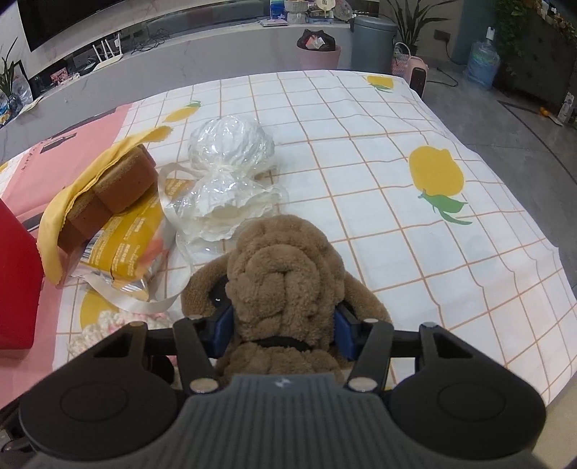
Which one is more distant from the lens: the surface at x=100, y=348 or the desk at x=397, y=162?
Answer:
The desk at x=397, y=162 is deeper.
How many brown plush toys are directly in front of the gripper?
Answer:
There is one brown plush toy directly in front of the gripper.
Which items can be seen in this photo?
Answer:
The items in view include a brown plush toy, crumpled clear plastic, a yellow package, a brown block-like item with a yellow strip, a red object, a patterned tablecloth, a potted plant, a large water bottle and a black gripper.
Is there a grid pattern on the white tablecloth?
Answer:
Yes, the white tablecloth has a grid pattern.
